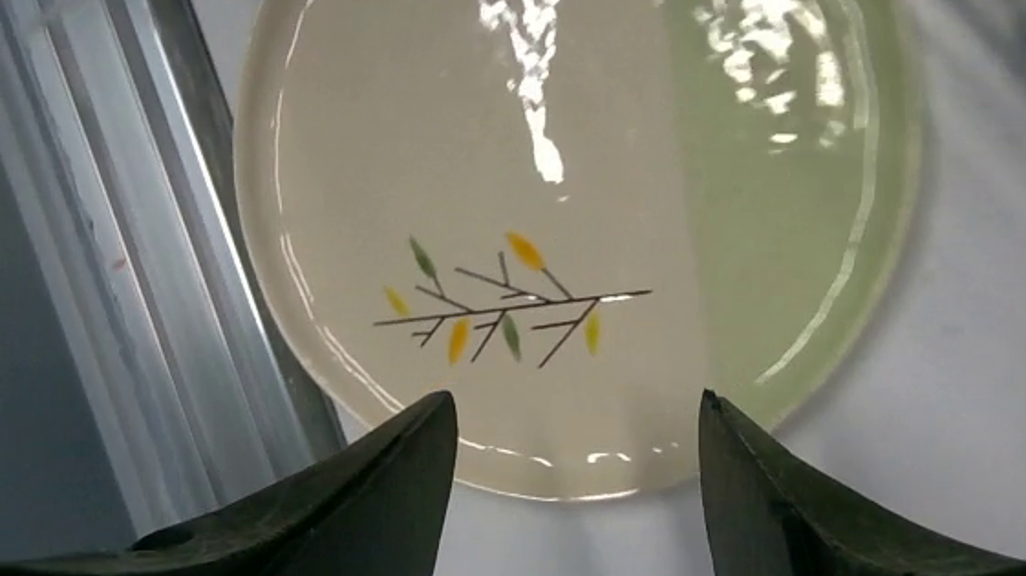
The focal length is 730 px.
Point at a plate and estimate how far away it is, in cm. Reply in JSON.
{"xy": [578, 143], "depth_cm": 22.1}
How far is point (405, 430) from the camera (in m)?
0.119
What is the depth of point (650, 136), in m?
0.217
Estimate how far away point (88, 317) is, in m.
0.280
